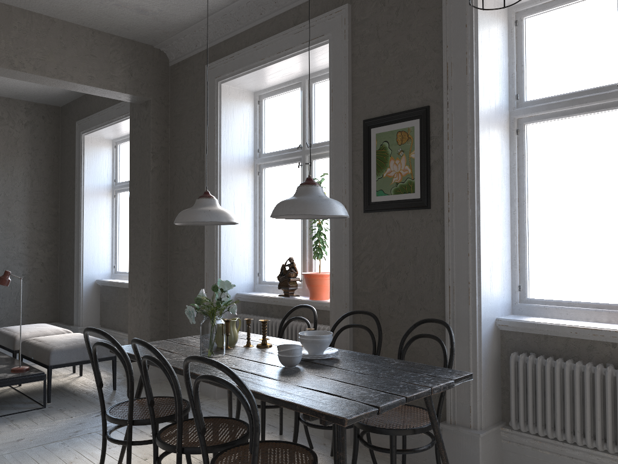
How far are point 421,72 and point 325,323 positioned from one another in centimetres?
196

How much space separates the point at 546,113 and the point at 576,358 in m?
1.38

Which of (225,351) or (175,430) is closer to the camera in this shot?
(175,430)

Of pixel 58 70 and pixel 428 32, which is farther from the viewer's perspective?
pixel 58 70

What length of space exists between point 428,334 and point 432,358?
312 mm

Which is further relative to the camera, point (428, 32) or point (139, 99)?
point (139, 99)

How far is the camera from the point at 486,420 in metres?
2.95

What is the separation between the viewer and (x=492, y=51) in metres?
3.10

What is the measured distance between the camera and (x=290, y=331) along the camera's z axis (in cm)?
422

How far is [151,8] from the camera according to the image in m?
4.44

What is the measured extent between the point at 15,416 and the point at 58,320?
11.5 feet

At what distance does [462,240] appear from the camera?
3000 millimetres

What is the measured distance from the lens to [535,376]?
2.91 m

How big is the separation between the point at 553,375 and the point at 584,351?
202 millimetres

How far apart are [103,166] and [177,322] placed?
297 centimetres

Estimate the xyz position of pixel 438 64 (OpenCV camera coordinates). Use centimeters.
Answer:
(63, -99, 317)

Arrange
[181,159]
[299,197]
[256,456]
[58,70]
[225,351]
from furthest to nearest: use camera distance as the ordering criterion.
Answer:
[181,159], [58,70], [225,351], [299,197], [256,456]

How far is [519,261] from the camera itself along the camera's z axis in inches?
126

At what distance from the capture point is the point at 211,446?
2.33 m

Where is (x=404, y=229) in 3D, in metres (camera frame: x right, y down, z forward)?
(0.45, -0.02, 3.32)

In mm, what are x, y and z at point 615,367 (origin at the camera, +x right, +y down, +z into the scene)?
(1413, 675, 2662)

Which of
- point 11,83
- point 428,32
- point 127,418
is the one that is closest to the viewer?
point 127,418

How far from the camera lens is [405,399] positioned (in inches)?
82.5
